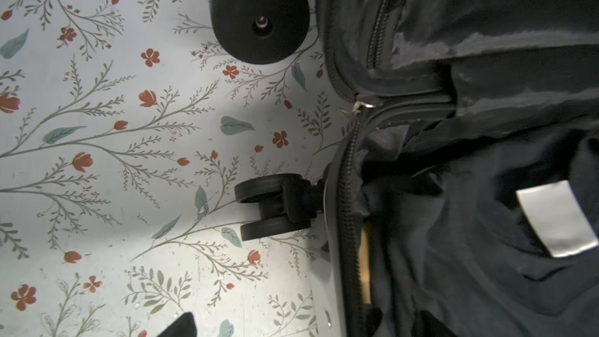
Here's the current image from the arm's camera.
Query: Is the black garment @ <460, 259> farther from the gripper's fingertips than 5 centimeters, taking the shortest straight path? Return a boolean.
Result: True
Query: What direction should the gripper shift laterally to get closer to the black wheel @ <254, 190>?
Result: left
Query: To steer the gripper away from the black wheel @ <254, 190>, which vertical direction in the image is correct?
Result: down
